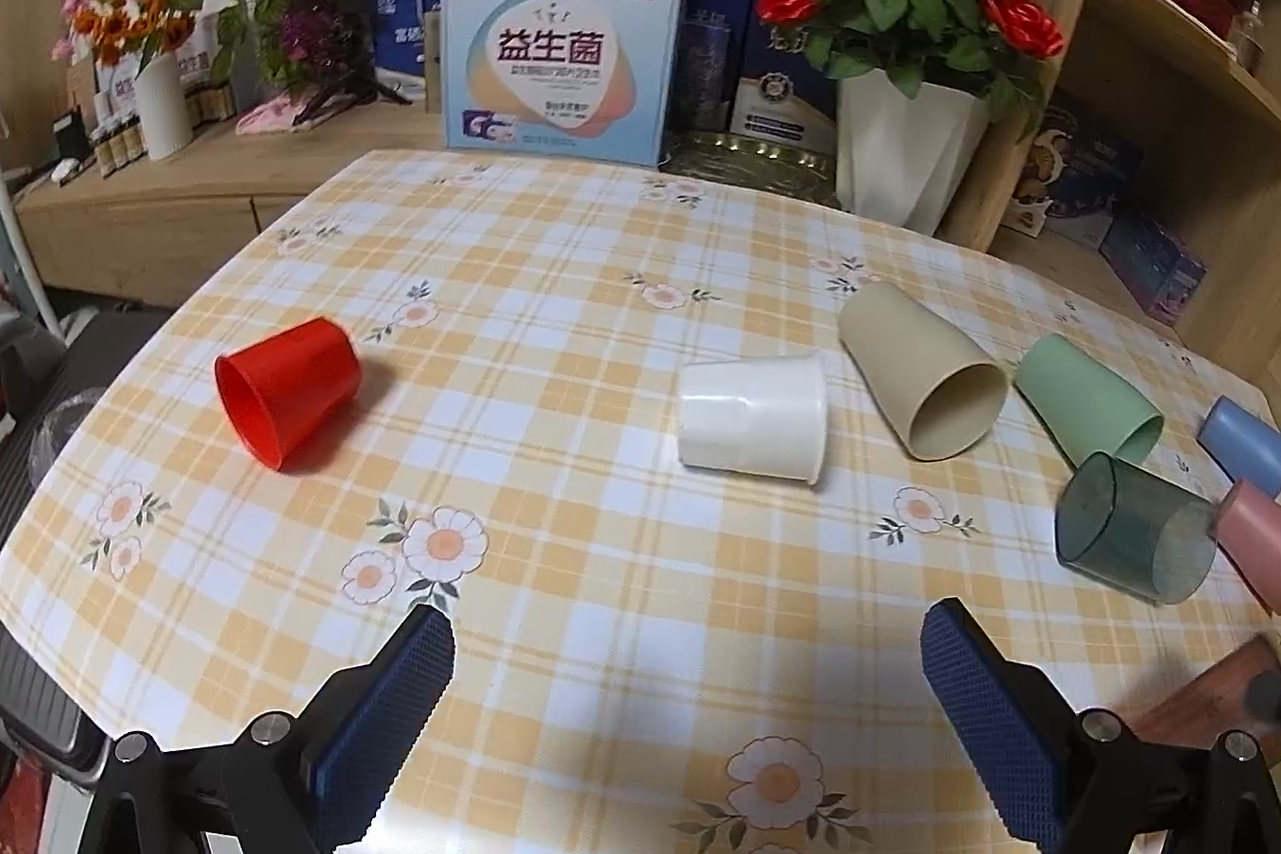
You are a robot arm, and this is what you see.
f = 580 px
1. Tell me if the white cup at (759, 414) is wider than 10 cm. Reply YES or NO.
NO
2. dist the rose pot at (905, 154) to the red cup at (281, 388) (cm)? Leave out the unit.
55.8
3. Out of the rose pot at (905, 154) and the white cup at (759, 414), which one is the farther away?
rose pot
